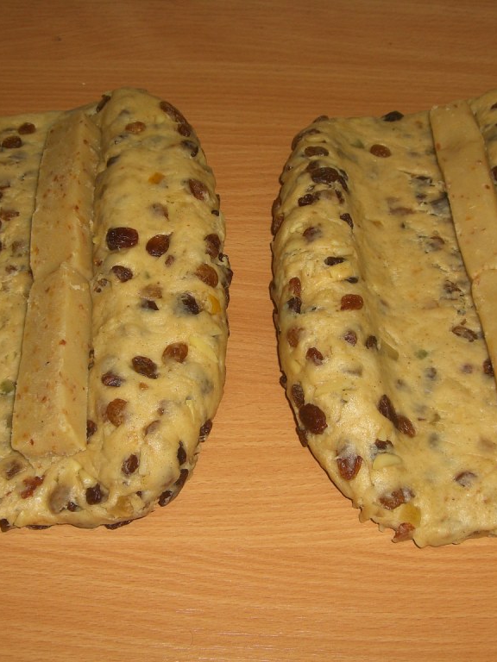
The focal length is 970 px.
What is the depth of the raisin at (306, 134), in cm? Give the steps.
Endpoints: (290, 148), (319, 130)
True size ~ 2.3 cm
Apparent size = sqrt((319 - 290)**2 + (148 - 130)**2) = 34 px
Depth = focal length * true size / apparent size = 970 * 2.3 / 34 = 65.6 cm
